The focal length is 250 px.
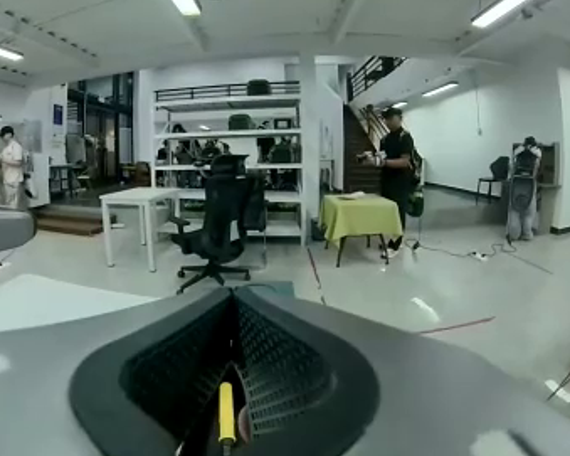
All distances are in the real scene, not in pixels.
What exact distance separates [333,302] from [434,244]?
1.870 meters

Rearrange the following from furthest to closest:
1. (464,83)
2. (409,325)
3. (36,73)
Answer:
(464,83) → (36,73) → (409,325)

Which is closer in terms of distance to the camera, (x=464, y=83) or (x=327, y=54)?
(x=327, y=54)

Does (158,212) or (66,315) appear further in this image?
(158,212)

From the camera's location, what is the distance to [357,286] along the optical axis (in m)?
2.291

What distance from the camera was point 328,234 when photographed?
2.572 m

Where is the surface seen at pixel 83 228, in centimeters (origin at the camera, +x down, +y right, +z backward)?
(13.8, -290.3, -302.3)

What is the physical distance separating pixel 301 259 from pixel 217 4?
3006mm

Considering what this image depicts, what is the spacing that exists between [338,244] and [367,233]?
0.984ft

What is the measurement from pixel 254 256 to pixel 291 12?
2.939 m

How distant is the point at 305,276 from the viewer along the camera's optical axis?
8.078 ft

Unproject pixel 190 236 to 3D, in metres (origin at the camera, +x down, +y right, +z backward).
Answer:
(0.084, -0.736, -1.929)

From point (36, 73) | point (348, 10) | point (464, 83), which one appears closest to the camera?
point (348, 10)

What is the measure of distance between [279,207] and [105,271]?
2.447 metres

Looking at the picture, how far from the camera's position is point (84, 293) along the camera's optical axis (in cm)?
54.0

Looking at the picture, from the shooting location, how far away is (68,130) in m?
3.924

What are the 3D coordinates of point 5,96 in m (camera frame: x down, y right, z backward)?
(-1.998, -4.770, -2.327)

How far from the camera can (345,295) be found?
2.155 m

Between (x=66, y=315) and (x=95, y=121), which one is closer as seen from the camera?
(x=66, y=315)

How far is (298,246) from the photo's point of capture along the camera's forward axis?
319.2 centimetres

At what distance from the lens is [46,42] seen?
5.696 ft

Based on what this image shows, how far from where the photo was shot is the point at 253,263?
269.3 centimetres

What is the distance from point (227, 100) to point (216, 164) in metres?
1.491
